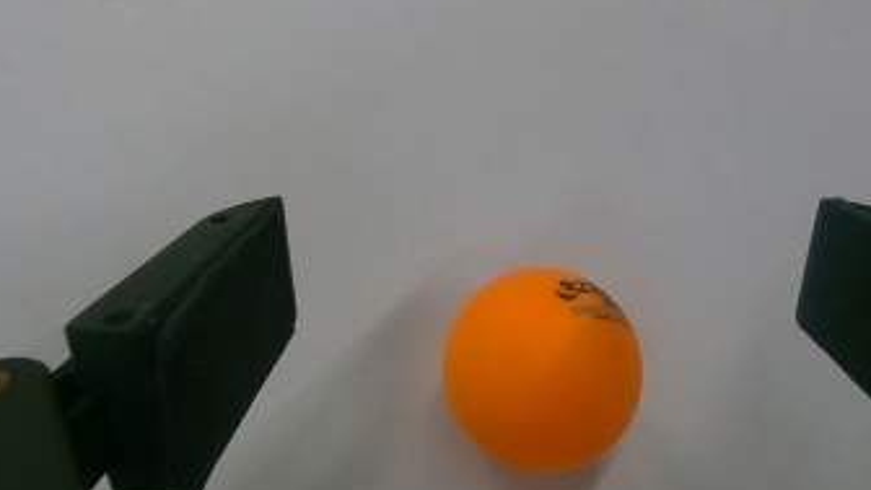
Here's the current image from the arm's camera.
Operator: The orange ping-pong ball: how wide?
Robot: To fit around the orange ping-pong ball, the fingers should spread 3.8 centimetres.
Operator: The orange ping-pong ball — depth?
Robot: In camera coordinates, the orange ping-pong ball has a depth of 10.2 centimetres.
